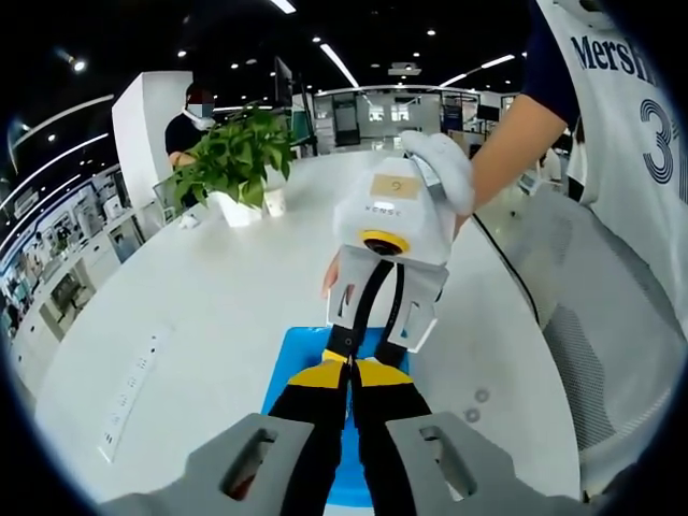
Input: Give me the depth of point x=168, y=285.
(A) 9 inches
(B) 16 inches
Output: B
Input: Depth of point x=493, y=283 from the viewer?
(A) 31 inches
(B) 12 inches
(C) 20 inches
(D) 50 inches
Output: B
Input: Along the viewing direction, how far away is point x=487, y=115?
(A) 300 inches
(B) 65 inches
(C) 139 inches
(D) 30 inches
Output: C
